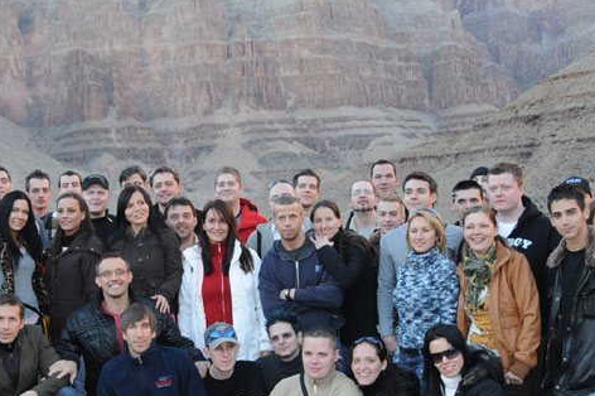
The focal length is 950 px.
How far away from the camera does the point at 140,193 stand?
854 centimetres

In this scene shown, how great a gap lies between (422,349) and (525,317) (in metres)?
0.82

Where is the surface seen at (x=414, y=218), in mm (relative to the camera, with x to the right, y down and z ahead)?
(900, 170, 7624)

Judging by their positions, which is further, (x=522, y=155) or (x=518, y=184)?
(x=522, y=155)

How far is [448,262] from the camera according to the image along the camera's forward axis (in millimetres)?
7634

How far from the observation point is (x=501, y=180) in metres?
7.71

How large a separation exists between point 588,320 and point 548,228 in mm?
952

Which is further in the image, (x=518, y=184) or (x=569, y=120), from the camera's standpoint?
(x=569, y=120)

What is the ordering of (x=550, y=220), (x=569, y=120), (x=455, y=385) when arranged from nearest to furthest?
(x=455, y=385) → (x=550, y=220) → (x=569, y=120)

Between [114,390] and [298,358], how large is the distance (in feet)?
5.04

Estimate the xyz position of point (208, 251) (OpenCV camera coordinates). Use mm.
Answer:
(-788, 475, 8417)

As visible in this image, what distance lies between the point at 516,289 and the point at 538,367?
708 mm

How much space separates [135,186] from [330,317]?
7.17 ft

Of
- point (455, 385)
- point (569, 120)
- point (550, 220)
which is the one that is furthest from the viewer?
point (569, 120)

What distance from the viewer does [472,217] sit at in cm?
716

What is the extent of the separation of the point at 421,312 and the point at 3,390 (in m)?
3.51

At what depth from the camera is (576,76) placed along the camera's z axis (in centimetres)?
6557

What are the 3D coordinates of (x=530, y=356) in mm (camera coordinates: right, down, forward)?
(1647, 1136, 6979)

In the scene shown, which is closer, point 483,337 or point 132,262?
point 483,337

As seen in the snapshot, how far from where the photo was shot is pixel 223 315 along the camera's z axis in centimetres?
840

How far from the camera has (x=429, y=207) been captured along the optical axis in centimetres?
913

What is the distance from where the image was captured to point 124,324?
7.40 metres

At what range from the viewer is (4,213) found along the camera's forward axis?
28.0ft
